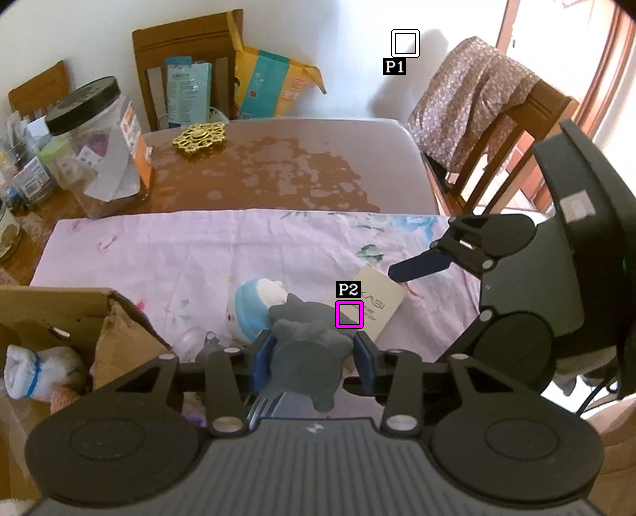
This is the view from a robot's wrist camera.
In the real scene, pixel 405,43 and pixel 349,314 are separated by 100.0 cm, point to point.
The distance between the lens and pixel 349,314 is 20.5 cm.
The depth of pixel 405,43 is 75.2 cm.
